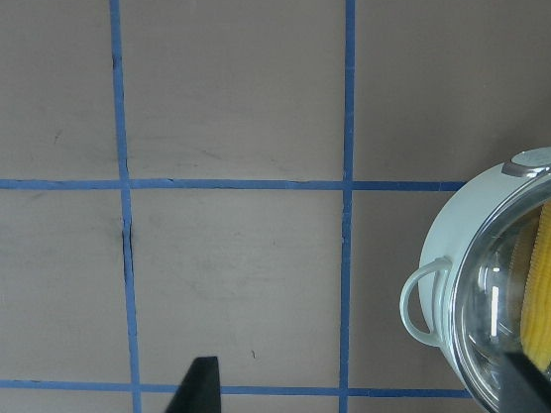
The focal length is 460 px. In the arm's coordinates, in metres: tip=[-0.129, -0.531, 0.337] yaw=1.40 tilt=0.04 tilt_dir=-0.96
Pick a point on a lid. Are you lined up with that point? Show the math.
Lid: pixel (494, 323)
Going straight down, the gripper lands at: (341, 210)
Offset right in the picture ≈ 0.150 m
Offset up in the picture ≈ -0.105 m
Picture right, in the arm's axes = (cos(yaw), sin(yaw)) = (cos(1.40), sin(1.40)) = (0.170, 0.985)
Picture up, in the arm's axes = (-sin(yaw), cos(yaw)) = (-0.985, 0.170)
Move = offset right × picture right + offset up × picture up = 0.150 × (0.170, 0.985) + (-0.105) × (-0.985, 0.170) = (0.129, 0.130) m
Target = tip + move = (-0.129, -0.531) + (0.129, 0.130) = (0.000, -0.401) m
Distance to move = √(0.129² + 0.130²) = 0.183 m
Lined up (within 0.02 m)? 0.183 ≥ 0.02, so no
